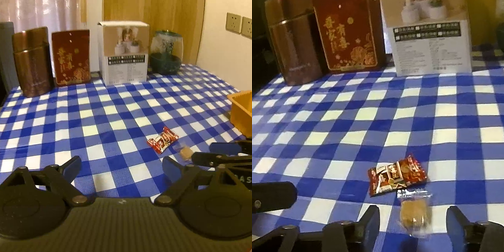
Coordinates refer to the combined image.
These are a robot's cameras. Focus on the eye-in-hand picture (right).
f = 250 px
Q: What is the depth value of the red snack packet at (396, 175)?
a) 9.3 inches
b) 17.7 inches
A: a) 9.3 inches
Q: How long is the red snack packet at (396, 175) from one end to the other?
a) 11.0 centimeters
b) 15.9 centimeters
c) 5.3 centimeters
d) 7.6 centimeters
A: c) 5.3 centimeters
